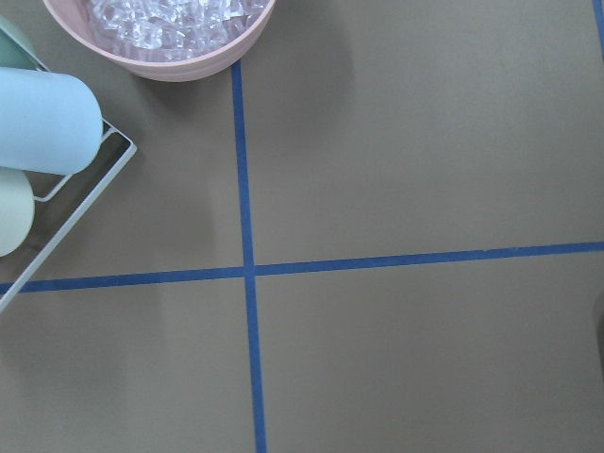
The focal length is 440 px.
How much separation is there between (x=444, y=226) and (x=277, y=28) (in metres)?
0.264

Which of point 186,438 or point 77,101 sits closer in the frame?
point 77,101

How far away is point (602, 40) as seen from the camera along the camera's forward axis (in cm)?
47.9

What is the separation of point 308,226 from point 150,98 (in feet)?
0.657

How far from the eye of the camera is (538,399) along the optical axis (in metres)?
0.427

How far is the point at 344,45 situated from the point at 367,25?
3.4 centimetres

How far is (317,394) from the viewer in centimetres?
41.3

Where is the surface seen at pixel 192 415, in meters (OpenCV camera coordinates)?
(-0.100, 0.171, 0.402)

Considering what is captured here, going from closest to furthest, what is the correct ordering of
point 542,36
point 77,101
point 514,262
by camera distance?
point 77,101, point 514,262, point 542,36

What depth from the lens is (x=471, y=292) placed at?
43.5 centimetres

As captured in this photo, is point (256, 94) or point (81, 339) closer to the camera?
point (81, 339)

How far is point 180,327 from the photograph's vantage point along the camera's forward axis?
1.348ft

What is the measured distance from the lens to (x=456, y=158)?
1.478 ft

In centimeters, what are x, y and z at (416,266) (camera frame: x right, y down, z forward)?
(11.3, 3.7, 43.4)

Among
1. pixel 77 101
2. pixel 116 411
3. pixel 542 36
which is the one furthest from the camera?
pixel 542 36

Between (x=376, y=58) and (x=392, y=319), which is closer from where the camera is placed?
(x=392, y=319)

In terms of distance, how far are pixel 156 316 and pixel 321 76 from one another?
0.942 ft

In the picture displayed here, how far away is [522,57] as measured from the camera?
47.0 cm

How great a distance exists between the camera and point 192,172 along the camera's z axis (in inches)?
16.87

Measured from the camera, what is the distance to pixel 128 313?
40.9cm

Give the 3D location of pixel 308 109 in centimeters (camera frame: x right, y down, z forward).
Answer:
(0.6, -12.1, 44.5)

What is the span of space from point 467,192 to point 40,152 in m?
0.379

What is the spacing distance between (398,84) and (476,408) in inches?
13.04
